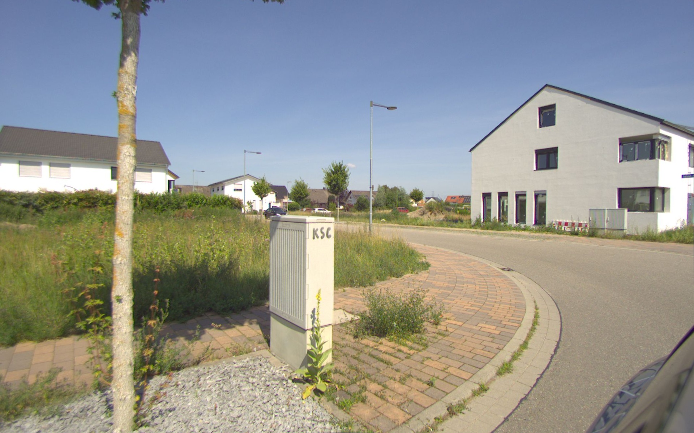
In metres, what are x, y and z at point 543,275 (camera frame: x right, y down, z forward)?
(4.93, 1.50, 8.81)

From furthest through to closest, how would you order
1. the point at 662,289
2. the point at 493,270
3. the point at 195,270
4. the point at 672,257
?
the point at 672,257 > the point at 493,270 > the point at 662,289 > the point at 195,270

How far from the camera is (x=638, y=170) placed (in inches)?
788

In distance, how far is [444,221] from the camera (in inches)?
1161

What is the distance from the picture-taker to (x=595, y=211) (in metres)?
18.3

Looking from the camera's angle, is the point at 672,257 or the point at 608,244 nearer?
the point at 672,257

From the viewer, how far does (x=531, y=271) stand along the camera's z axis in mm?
9356

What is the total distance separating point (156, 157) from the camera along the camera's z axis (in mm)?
40309

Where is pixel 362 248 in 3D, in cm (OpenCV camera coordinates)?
(56, 98, 999)

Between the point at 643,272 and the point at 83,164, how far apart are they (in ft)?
140

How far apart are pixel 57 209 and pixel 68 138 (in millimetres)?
20357

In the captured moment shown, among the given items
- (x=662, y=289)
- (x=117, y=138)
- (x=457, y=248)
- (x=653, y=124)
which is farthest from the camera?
(x=117, y=138)

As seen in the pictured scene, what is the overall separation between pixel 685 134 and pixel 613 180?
195 inches

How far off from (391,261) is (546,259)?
600cm

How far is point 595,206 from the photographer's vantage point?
1828cm

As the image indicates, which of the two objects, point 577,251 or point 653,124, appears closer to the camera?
point 577,251

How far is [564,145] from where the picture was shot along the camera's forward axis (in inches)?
916

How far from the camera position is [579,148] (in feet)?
74.0

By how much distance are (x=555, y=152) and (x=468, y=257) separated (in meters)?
21.4

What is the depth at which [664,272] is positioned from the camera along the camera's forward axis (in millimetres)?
8935

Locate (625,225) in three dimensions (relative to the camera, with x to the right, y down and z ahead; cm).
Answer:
(1367, 61, 1733)

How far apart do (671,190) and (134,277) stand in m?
26.4

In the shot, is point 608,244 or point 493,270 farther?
point 608,244
